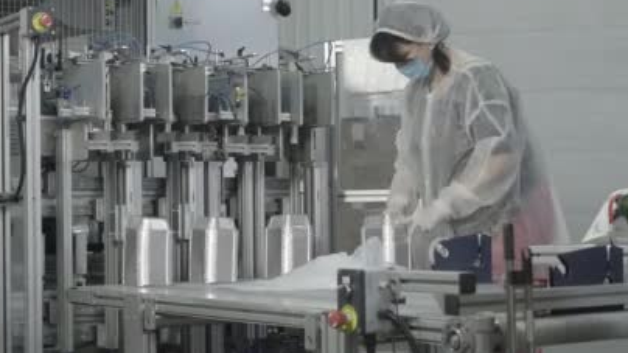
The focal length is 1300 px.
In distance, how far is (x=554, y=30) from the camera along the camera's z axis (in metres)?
7.57

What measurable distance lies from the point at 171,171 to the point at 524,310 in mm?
2386

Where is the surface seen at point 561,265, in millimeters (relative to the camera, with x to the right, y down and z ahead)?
(634, 227, 3304)

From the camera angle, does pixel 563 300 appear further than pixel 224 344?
No

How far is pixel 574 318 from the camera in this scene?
3106 millimetres

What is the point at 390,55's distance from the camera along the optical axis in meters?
4.76

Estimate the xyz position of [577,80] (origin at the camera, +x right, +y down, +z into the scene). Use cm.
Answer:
(153, -56, 751)

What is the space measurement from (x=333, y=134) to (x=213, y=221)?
0.76 m

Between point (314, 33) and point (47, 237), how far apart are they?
10.5 ft

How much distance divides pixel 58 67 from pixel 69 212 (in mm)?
570

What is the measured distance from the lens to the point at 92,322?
15.8 ft

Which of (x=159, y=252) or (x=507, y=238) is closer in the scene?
(x=507, y=238)

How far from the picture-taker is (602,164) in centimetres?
747

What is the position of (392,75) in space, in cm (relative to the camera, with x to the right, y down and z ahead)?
(33, -42, 541)

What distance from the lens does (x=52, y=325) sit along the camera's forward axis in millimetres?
4830

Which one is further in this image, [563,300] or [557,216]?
[557,216]

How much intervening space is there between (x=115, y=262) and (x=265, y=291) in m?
0.94

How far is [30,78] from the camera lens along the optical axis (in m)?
4.62

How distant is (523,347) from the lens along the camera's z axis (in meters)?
2.87

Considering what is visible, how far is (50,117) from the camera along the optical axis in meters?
4.77

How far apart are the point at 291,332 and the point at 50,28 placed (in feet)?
4.92
